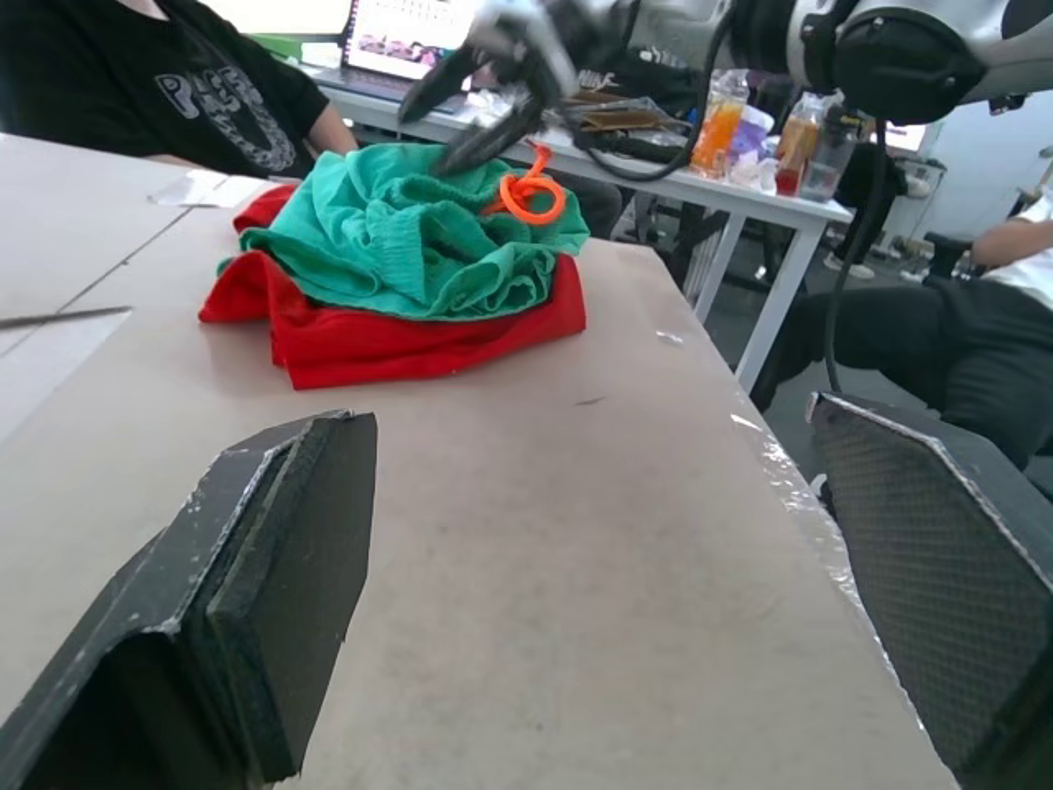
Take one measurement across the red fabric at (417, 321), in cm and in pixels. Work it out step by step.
Physical size: about 23.0 cm
Edge pixels: (199, 318), (584, 324)
Size in pixels = sqrt((584 - 199)^2 + (324 - 318)^2) = 385 px
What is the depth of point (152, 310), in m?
0.355
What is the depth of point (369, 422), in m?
0.099
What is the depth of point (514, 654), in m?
0.211
